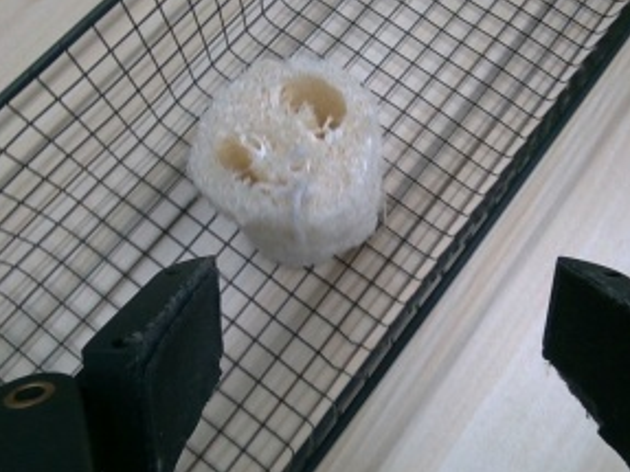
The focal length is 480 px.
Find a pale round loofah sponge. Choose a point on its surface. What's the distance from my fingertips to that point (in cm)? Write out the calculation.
Where the fingertips would meet: pixel (383, 288), depth ≈ 11.4 cm
Pale round loofah sponge: pixel (286, 172), depth ≈ 14.1 cm
Forward = object depth - fingertip depth = 14.1 - 11.4 = 2.7 cm
Right of the fingertips ≈ -2.6 cm
Down from the fingertips ≈ -3.3 cm
Straight-line distance = sqrt(forward^2 + right^2 + down^2) = sqrt(2.7^2 + (-2.6)^2 + (-3.3)^2) = 5.0 cm
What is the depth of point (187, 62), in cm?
23.9
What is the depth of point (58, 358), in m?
0.205
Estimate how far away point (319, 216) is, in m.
0.137
